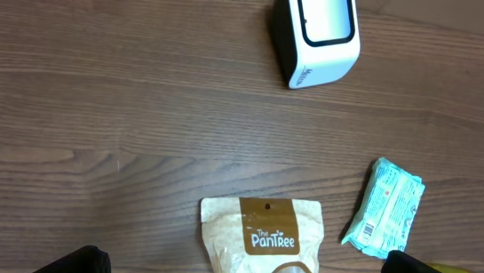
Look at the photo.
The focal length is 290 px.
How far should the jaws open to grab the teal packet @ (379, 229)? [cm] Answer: 7.2 centimeters
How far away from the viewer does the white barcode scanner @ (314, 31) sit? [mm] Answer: 332 millimeters
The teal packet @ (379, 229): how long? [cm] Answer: 11.8 centimeters
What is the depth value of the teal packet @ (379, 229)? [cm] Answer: 35.9 centimeters
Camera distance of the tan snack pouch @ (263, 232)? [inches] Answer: 12.4 inches
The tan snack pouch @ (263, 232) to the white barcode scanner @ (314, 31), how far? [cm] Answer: 23.6 centimeters
